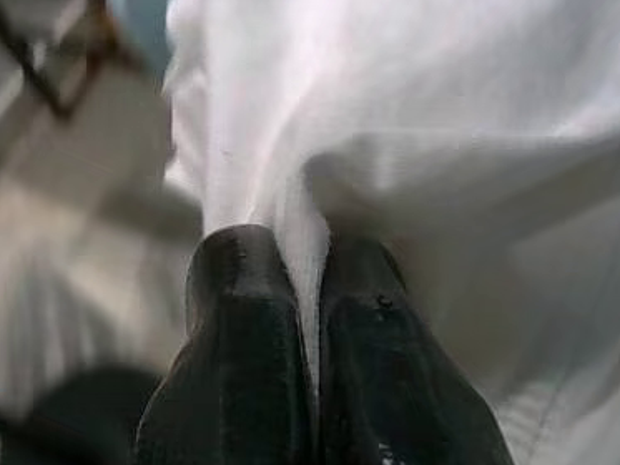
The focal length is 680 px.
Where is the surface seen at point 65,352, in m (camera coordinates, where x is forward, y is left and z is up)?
(0.892, 0.332, -0.164)

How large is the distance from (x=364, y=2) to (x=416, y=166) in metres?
0.030

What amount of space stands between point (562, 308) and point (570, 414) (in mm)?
19

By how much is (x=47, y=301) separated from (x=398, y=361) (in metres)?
0.963

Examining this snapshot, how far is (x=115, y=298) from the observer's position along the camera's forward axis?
36.14 inches

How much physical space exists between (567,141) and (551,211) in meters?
0.012

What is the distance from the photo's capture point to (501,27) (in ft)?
0.271

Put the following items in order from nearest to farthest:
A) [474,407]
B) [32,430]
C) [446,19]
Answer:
[474,407] → [446,19] → [32,430]

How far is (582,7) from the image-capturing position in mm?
82

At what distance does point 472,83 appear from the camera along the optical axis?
82mm

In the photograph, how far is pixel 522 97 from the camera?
0.082 m

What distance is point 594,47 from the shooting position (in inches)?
3.26

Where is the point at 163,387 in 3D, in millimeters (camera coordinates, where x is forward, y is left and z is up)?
(66, 15, -15)

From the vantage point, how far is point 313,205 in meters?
0.075

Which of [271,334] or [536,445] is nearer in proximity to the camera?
[271,334]

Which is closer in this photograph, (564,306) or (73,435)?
(564,306)

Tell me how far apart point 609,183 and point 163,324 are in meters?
0.834

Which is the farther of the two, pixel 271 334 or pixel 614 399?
pixel 614 399

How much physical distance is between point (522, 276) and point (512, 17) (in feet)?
0.115

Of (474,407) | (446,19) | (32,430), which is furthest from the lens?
(32,430)

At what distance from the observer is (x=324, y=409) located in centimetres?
6.7

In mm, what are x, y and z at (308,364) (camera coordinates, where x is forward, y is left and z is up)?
(69, 0, -13)

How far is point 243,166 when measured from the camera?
0.317 ft
